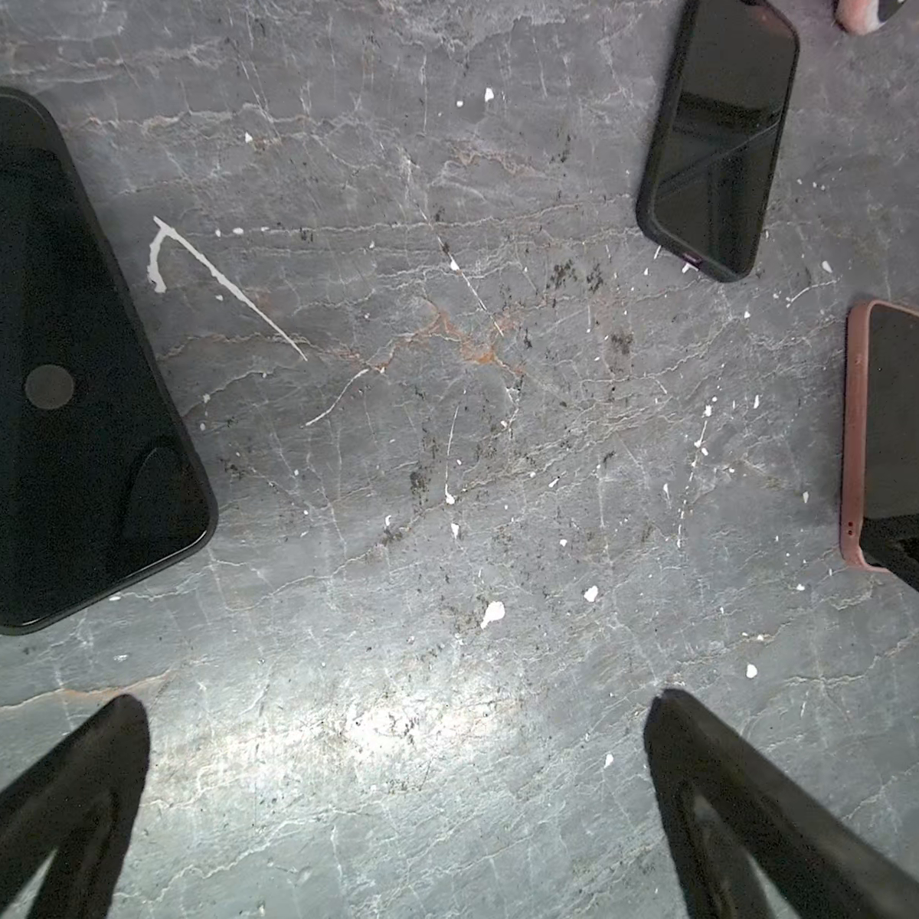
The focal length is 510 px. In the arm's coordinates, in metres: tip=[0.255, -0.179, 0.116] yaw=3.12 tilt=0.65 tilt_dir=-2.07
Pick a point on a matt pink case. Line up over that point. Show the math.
Matt pink case: at (855, 430)
Where the gripper would land: (301, 610)
Offset right in the image ≈ 0.324 m
Offset up in the image ≈ 0.075 m
Image right, in the arm's axes = (cos(yaw), sin(yaw)) = (cos(3.12), sin(3.12)) = (-1.000, 0.022)
Image up, in the arm's axes = (-sin(yaw), cos(yaw)) = (-0.022, -1.000)
Move = offset right · image right + offset up · image up = 0.324 · (-1.000, 0.022) + 0.075 · (-0.022, -1.000) = (-0.326, -0.068) m
New position = tip + move = (0.255, -0.179) + (-0.326, -0.068) = (-0.071, -0.247) m
Distance to move = √((-0.326)² + (-0.068)²) = 0.333 m
Lined up before the move (within 0.02 m)? 0.333 ≥ 0.02, so no
